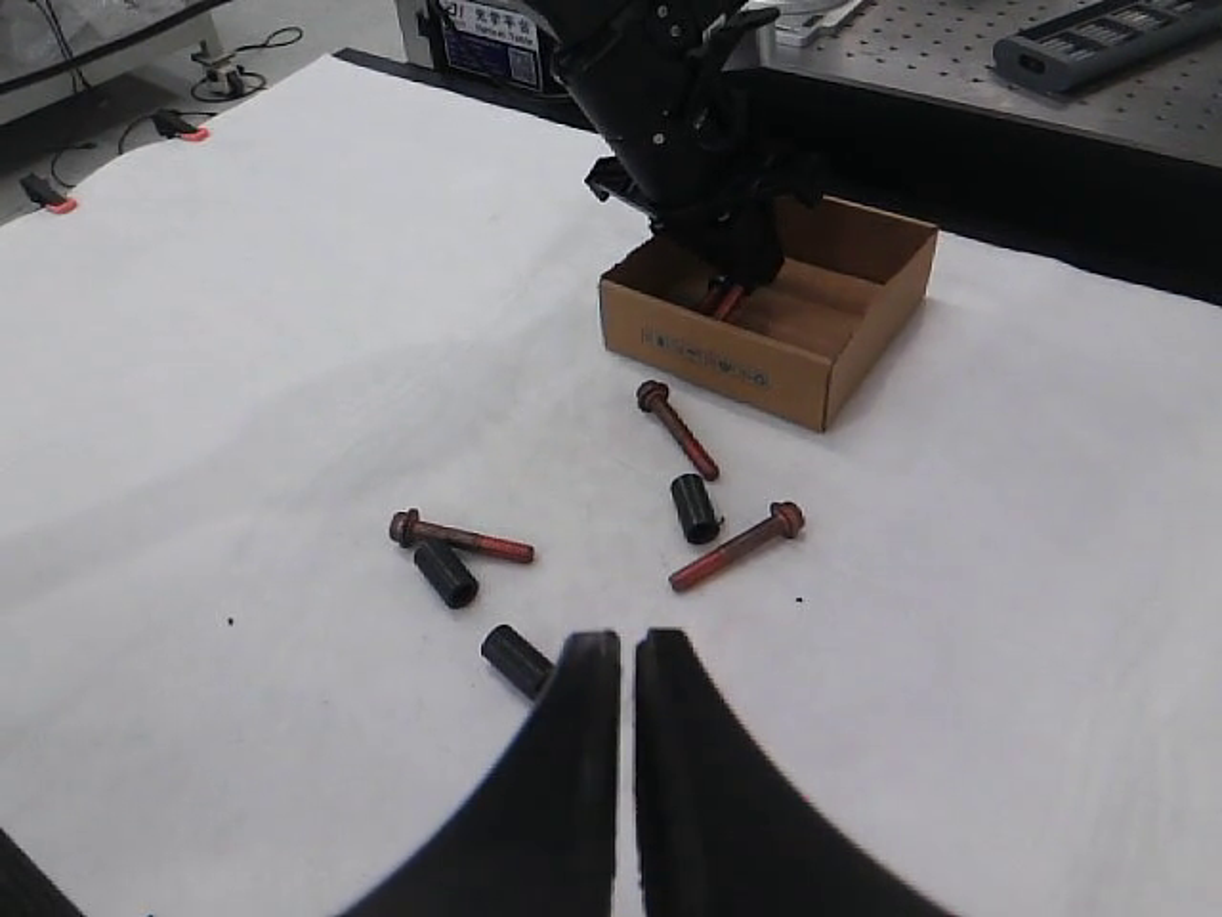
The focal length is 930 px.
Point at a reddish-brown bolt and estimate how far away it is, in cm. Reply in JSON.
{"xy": [787, 520], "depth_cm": 45.3}
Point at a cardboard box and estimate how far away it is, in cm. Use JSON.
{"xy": [783, 344], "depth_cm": 48.9}
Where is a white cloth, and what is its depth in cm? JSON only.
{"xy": [302, 325], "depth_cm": 60.5}
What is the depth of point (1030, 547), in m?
0.445
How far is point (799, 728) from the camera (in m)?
0.391
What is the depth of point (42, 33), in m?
2.288
